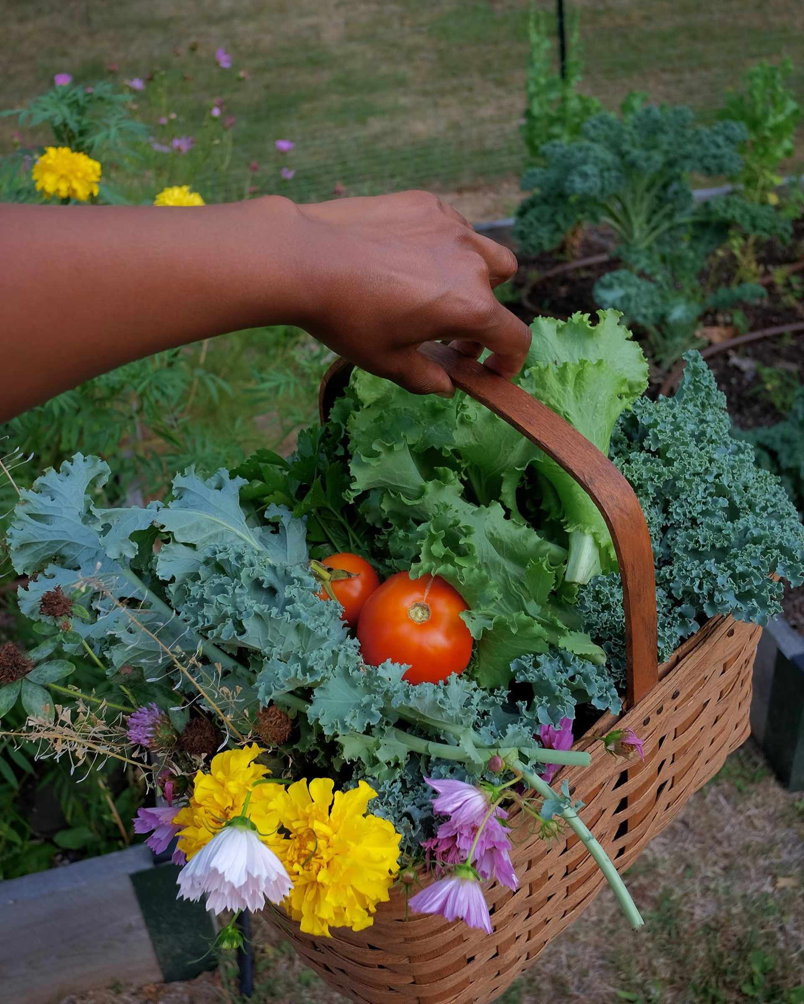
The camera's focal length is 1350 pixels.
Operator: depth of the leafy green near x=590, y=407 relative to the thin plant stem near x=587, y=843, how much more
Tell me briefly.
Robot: Roughly 198 mm farther from the camera.
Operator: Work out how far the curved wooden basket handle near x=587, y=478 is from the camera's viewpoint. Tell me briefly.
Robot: 777 mm or so.
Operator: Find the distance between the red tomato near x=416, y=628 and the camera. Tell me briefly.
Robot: Estimated at 846 mm.
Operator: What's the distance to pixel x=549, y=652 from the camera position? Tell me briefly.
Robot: Somewhere near 865 mm.
